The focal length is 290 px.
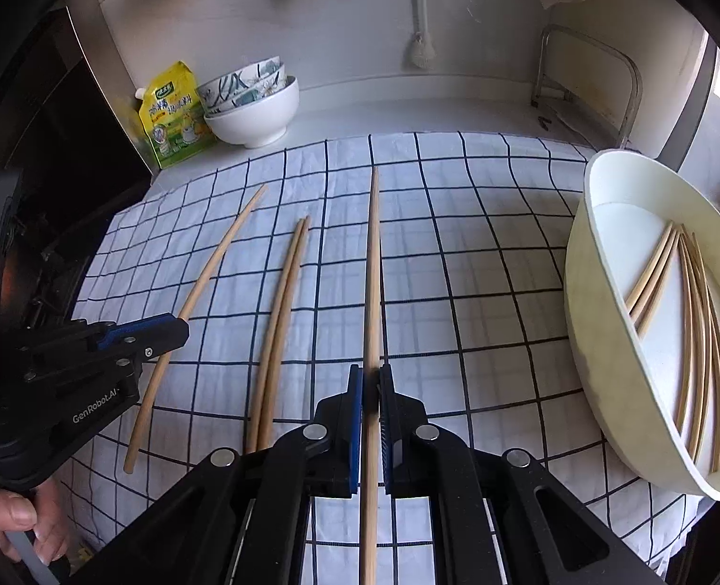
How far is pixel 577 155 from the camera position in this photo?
0.227 m

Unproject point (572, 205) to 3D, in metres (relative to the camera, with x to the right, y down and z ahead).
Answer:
(0.210, -0.090, 0.225)

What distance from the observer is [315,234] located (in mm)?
243

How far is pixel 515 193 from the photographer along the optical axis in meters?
0.241

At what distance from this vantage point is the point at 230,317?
212mm

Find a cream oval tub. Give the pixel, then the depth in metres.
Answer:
(585, 278), 0.124 metres

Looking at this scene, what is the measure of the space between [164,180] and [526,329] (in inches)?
21.14

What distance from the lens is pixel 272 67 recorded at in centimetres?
26.5

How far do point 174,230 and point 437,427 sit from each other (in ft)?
1.117

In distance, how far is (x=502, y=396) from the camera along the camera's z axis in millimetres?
154

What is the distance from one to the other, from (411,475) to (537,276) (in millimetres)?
187

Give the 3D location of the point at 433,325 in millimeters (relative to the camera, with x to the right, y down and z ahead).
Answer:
(48, 22, 186)

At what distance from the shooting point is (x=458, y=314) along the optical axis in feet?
0.615

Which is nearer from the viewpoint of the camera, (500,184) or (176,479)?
(176,479)

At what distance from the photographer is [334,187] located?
27.2 centimetres

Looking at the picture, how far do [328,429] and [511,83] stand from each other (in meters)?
0.531

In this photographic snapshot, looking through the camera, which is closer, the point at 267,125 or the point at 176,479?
the point at 176,479

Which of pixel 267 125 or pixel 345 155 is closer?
pixel 345 155
